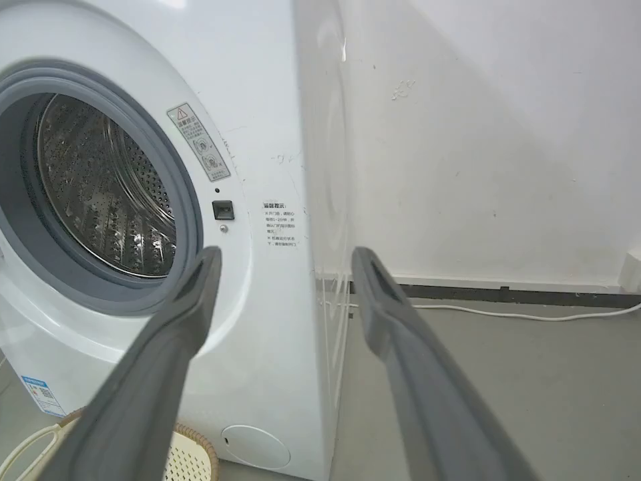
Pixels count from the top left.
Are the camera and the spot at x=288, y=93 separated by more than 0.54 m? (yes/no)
No
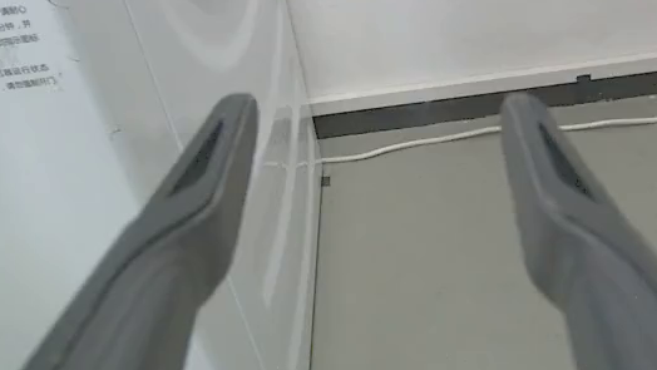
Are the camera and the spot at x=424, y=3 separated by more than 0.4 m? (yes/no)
Yes
